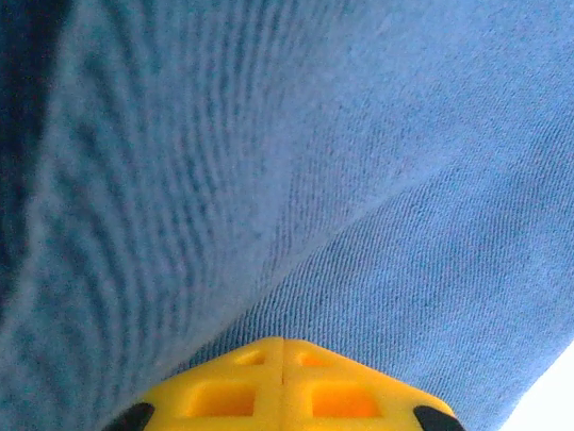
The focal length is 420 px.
> Of the two, point (425, 244) and point (256, 421), which is closest to the camera?
Closer: point (256, 421)
> In this picture, how far from the camera is point (273, 412) (centimeters)?
6.4 cm or so.
> Estimate the camera's range to point (247, 349). Measure in centimeters.
Close to 8.4 cm.
> What depth does the camera see point (411, 226) at (centimeters)?
I'd estimate 10.4 cm.
> Compute the norm of the vector from point (411, 226) to point (425, 244). Measure in centimeters.
Roughly 0.7 cm in a straight line.
